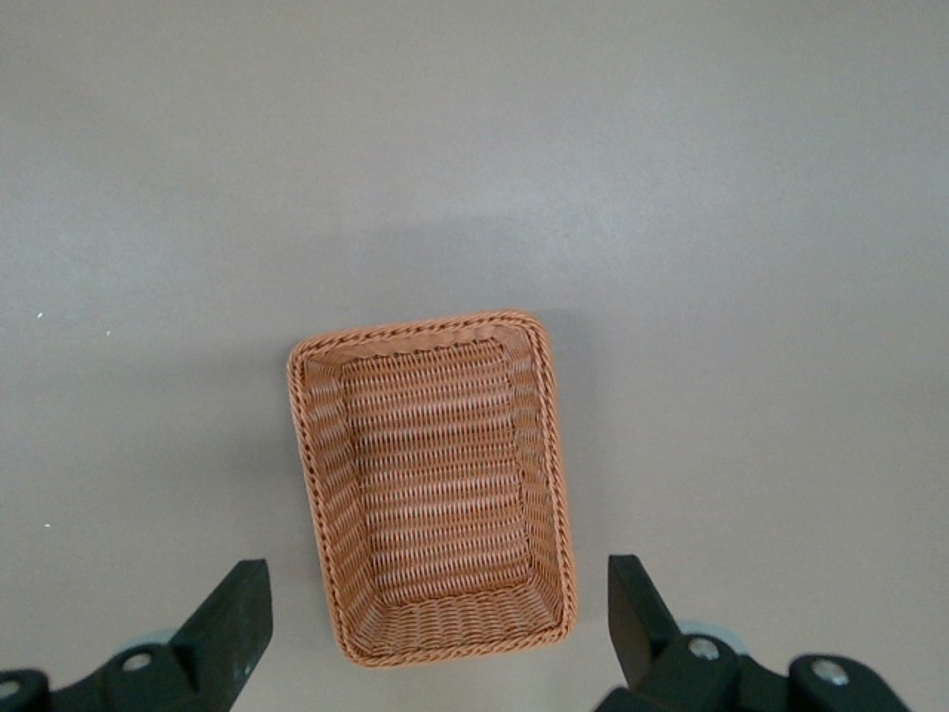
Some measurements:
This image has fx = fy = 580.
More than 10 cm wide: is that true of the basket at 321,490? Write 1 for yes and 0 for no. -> 1
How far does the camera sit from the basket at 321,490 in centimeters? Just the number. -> 54
